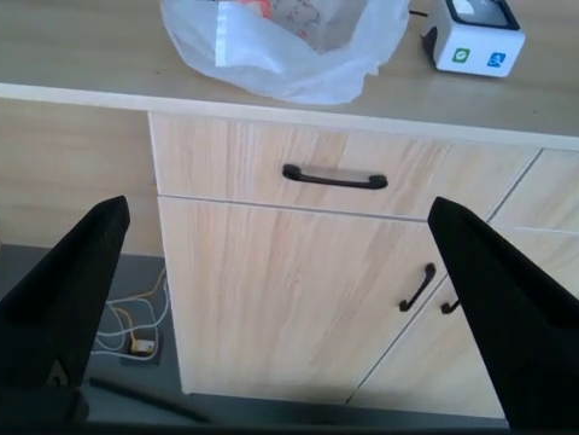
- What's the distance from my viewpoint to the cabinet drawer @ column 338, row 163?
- Approximately 0.492m.
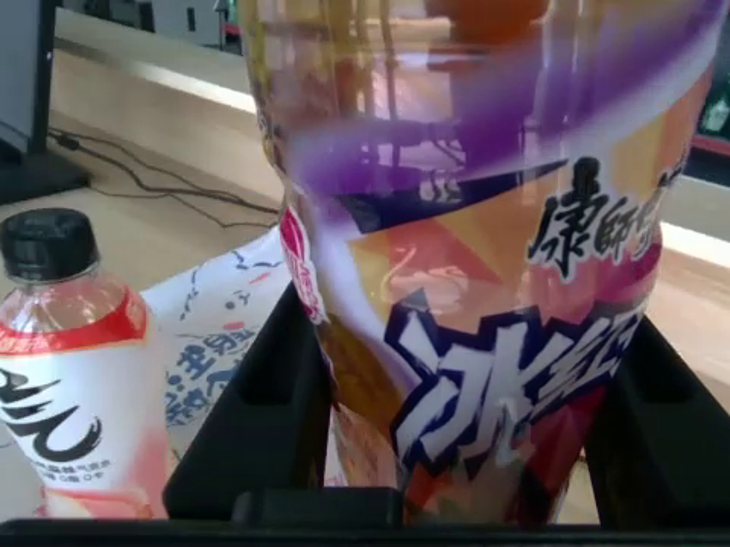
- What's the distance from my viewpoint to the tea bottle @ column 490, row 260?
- Approximately 0.061m.
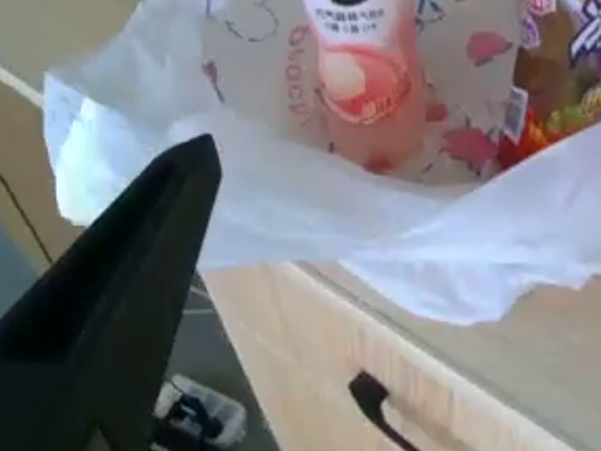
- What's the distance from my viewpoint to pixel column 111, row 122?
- Approximately 0.284m.
